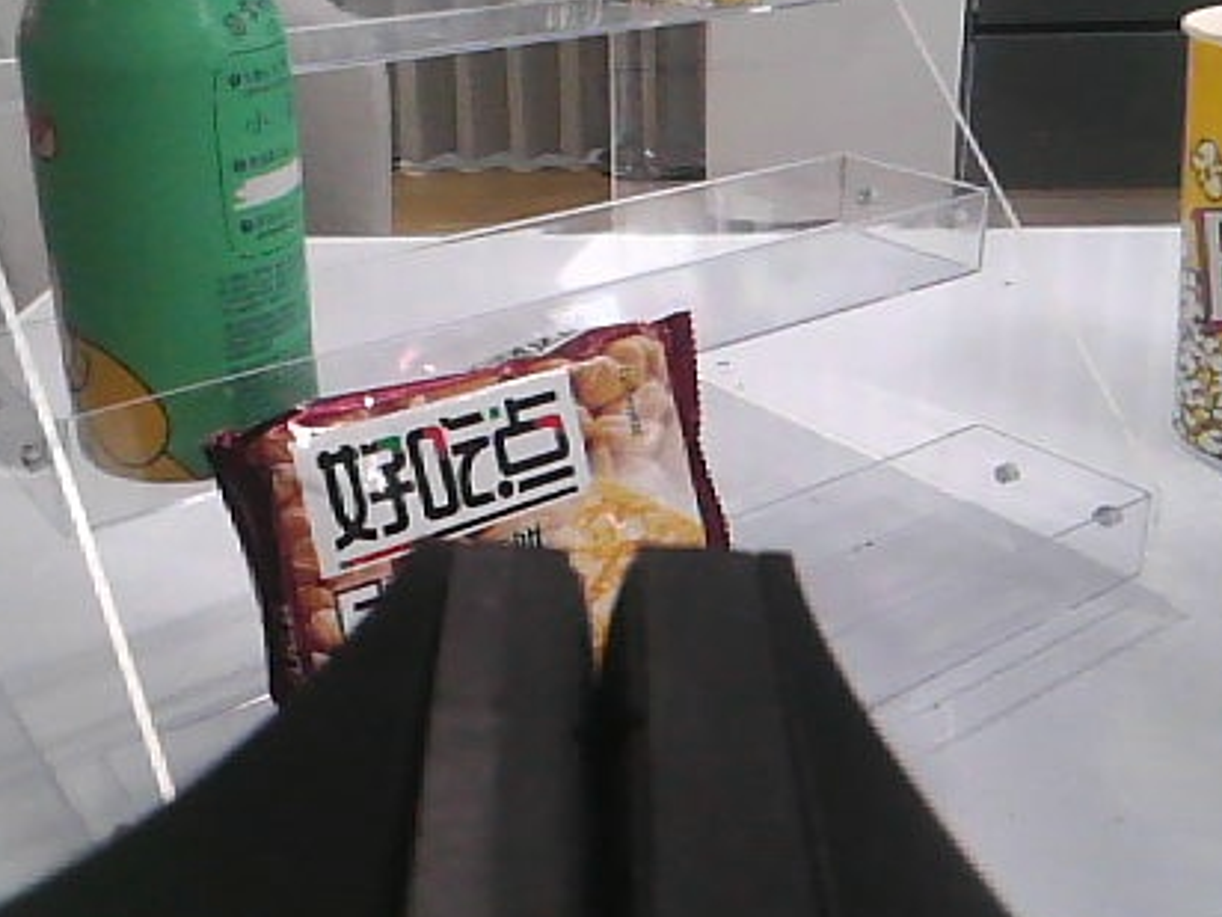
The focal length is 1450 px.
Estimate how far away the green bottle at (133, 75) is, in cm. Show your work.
Real size ≈ 6.5 cm
Edge pixels: (21, 86), (292, 61)
Apparent size = √((292 − 21)² + (86 − 61)²) = 272 px
Distance from the camera = focal length × real size / apparent size = 1450 × 6.5 / 272 = 34.7 cm
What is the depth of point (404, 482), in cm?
36.0
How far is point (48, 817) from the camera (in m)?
0.413
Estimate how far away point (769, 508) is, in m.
0.577
